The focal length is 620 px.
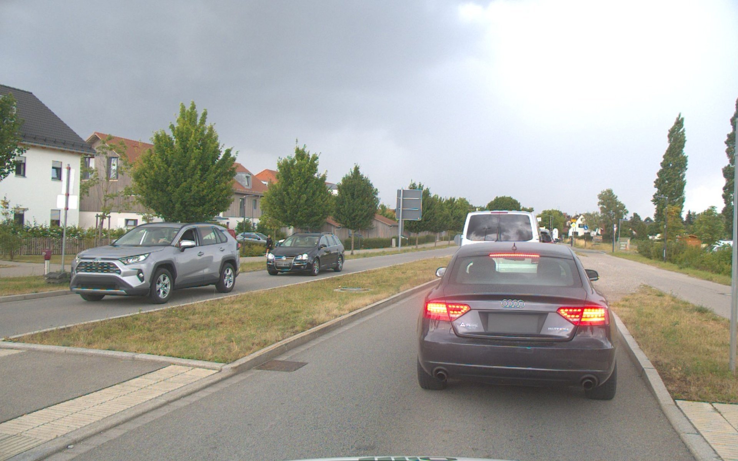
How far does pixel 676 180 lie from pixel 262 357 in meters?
73.8

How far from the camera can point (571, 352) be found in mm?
4927

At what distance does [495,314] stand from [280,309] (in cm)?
673

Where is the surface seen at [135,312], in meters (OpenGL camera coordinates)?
(-4.48, -1.52, -11.58)

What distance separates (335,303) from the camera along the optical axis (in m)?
12.1

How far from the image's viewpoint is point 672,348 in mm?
7602

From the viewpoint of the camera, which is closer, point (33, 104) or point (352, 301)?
point (352, 301)

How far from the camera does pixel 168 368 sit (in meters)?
6.78

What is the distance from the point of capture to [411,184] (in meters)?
73.4

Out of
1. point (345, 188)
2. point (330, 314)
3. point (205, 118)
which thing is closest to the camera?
point (330, 314)

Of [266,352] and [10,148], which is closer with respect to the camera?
[266,352]

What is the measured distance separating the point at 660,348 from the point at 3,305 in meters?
12.1

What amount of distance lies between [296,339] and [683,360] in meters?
4.72

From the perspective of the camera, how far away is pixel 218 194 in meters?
26.7

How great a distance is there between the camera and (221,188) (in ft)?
88.1

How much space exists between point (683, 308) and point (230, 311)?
29.1 feet

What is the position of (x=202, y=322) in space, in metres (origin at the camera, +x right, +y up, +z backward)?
(-2.63, -1.40, -9.49)

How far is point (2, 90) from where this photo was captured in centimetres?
1713

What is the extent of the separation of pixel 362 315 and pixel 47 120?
122ft

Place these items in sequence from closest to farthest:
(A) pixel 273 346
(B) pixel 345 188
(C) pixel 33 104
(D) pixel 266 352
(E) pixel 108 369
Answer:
1. (E) pixel 108 369
2. (D) pixel 266 352
3. (A) pixel 273 346
4. (C) pixel 33 104
5. (B) pixel 345 188

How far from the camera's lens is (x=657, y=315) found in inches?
430

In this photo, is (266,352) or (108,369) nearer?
(108,369)

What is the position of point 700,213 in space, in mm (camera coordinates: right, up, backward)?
(24378, 966, -46432)
